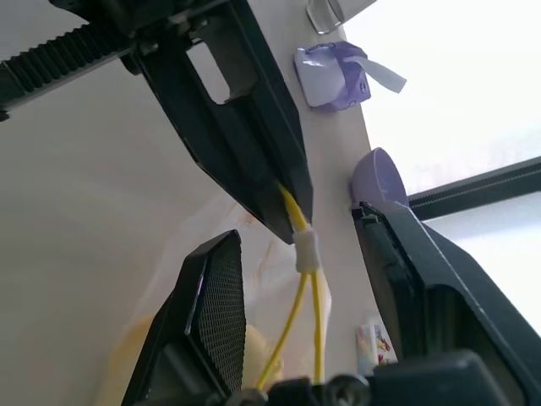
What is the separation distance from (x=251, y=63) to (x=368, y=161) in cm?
40.9

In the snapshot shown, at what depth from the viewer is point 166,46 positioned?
9.4 cm

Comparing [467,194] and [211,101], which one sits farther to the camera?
[467,194]

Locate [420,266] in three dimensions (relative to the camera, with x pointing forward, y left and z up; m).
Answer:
(0.062, -0.029, -0.012)

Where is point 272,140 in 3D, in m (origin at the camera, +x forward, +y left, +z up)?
(0.101, -0.002, 0.019)

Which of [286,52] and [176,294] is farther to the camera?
[286,52]

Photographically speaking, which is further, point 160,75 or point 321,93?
point 321,93

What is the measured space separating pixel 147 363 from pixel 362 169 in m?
0.457

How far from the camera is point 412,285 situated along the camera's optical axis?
0.062 meters

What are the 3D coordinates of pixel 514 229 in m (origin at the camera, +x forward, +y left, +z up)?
(0.689, -0.520, -0.057)

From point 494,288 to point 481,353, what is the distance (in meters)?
0.012

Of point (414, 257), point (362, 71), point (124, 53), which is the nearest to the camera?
point (414, 257)

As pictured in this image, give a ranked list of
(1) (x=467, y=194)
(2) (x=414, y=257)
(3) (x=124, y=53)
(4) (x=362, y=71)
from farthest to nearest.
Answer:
1. (1) (x=467, y=194)
2. (4) (x=362, y=71)
3. (3) (x=124, y=53)
4. (2) (x=414, y=257)

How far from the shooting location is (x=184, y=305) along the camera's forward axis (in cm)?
7.0

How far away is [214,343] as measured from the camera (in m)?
0.071

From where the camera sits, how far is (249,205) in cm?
10.4

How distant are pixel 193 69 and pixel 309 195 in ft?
0.178

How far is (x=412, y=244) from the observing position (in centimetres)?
6.7

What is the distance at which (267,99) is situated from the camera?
99mm

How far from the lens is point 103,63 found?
9.2 cm

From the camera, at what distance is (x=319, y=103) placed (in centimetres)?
47.0

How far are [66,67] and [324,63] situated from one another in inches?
16.55

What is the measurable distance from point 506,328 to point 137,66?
0.107m
